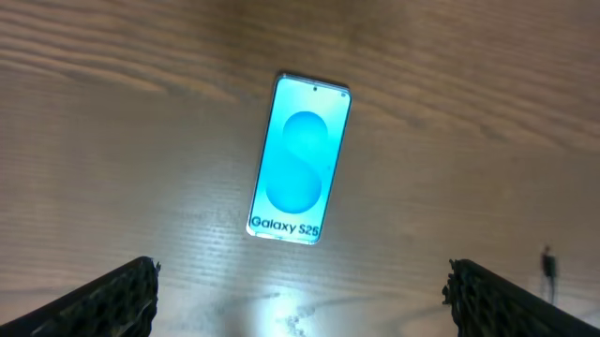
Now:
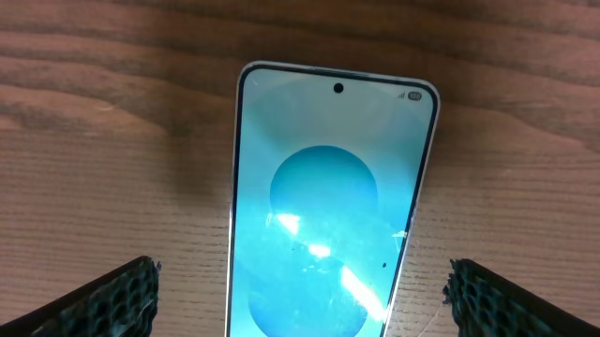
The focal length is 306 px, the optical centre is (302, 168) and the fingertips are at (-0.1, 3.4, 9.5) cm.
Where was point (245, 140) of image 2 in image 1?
[275, 106]
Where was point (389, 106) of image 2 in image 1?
[333, 98]
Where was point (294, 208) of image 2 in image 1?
[293, 137]
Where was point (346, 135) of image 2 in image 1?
[316, 108]
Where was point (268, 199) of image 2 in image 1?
[281, 132]
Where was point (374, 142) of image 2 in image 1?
[327, 112]
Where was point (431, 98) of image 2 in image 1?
[349, 97]
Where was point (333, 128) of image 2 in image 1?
[311, 104]
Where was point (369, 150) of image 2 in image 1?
[325, 115]
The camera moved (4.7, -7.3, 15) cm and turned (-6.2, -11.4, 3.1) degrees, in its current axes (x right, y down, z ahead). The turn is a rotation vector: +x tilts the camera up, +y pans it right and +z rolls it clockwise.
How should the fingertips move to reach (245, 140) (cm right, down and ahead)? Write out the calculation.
Match in image 1: (275, 106)
Lens distortion: small
Without the rotation = (275, 106) rotated by (6.2, 11.4, -3.1) degrees = (332, 70)
Disparity in x = 332 - 245 = 87 px
Pixels from centre = 332 - 302 = 30 px
Depth = (focal length * move right - pixels from centre * move ahead) / disparity = (306 * 4.7 - 30 * 15) / 87 = (1438.2 - 450) / 87 = 988.2 / 87 = 11.4 cm
Right of the camera = (x - centre x) * depth / focal length = (245 - 302) * 11.4 / 306 = -2.1 cm
Down from the camera = (y - centre y) * depth / focal length = (140 - 168) * 11.4 / 306 = -1.0 cm
From the fingertips = (right, down, depth) - fingertips = (-2.1, -1.0, 11.4) - (-0.1, 3.4, 9.5) = (-2.0, -4.4, 1.9) cm
If I closed now, would that point be between the fingertips? no
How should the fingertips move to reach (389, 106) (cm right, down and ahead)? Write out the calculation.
Match in image 1: (333, 98)
Lens distortion: small
Without the rotation = (333, 98) rotated by (6.2, 11.4, -3.1) degrees = (394, 55)
Disparity in y = 55 - 106 = -51 px
Pixels from centre = 55 - 168 = -113 px
Depth = (focal length * move down - pixels from centre * move ahead) / disparity = (306 * (-7.3) - (-113) * 15) / (-51) = (-2233.8 - (-1695)) / (-51) = -538.8 / (-51) = 10.6 cm
Right of the camera = (x - centre x) * depth / focal length = (389 - 302) * 10.6 / 306 = 3.0 cm
Down from the camera = (y - centre y) * depth / focal length = (106 - 168) * 10.6 / 306 = -2.1 cm
From the fingertips = (right, down, depth) - fingertips = (3.0, -2.1, 10.6) - (-0.1, 3.4, 9.5) = (3.1, -5.5, 1.1) cm
If I closed now, would that point be between the fingertips? no
